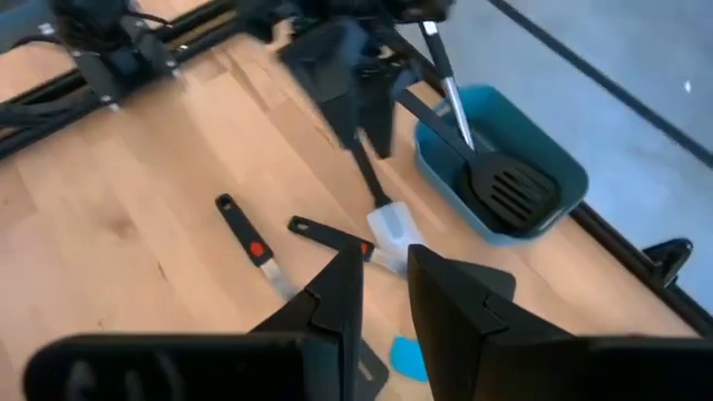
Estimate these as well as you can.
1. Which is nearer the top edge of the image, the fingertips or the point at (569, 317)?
the fingertips
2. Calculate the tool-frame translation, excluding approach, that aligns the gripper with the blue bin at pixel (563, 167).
right: 254 millimetres, down: 68 millimetres
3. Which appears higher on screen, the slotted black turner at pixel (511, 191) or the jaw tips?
the slotted black turner at pixel (511, 191)
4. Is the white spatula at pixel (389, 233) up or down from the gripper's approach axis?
down
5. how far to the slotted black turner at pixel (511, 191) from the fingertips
423 millimetres
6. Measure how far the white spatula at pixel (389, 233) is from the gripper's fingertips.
377 millimetres
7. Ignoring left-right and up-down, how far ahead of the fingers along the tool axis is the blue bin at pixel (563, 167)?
349 millimetres
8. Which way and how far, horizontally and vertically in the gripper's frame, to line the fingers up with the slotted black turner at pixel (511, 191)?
right: 198 millimetres, down: 103 millimetres
